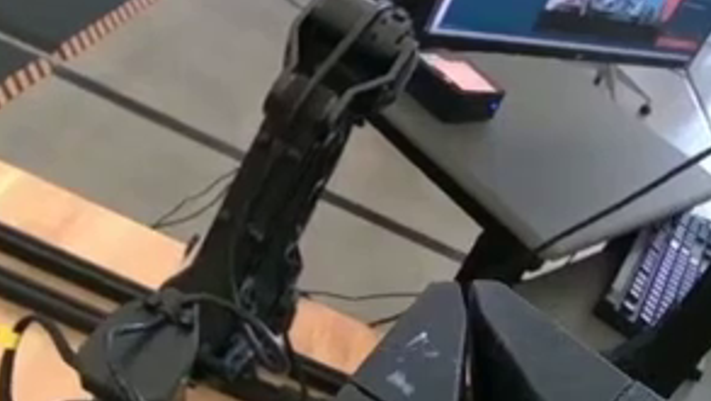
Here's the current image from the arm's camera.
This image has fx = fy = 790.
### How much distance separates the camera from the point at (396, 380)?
about 75 millimeters

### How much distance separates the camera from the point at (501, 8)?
about 1022 millimeters

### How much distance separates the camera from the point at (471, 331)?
about 93 millimeters

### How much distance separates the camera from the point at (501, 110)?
about 1228 millimeters

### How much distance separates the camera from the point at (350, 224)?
about 2581 millimeters

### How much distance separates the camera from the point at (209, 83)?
about 2930 millimeters

